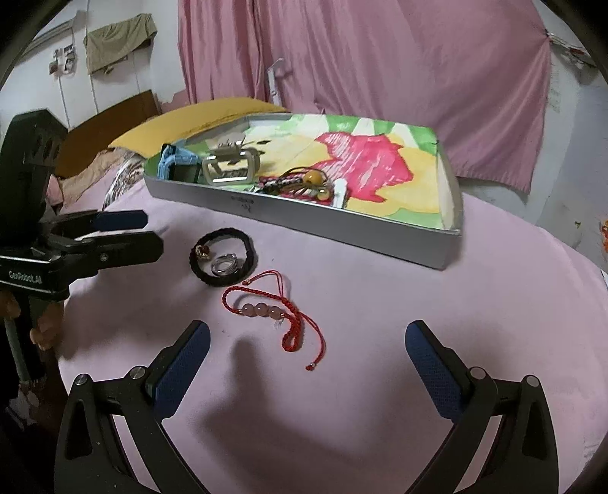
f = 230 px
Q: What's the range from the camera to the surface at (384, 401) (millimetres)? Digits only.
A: 101
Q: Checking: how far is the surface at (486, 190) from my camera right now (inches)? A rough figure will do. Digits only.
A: 39
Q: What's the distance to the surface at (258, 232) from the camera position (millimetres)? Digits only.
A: 190
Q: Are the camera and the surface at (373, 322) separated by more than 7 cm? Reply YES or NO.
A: YES
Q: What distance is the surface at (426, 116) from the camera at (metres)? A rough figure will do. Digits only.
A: 0.91
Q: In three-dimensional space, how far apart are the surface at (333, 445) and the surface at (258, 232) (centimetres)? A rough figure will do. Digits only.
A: 16
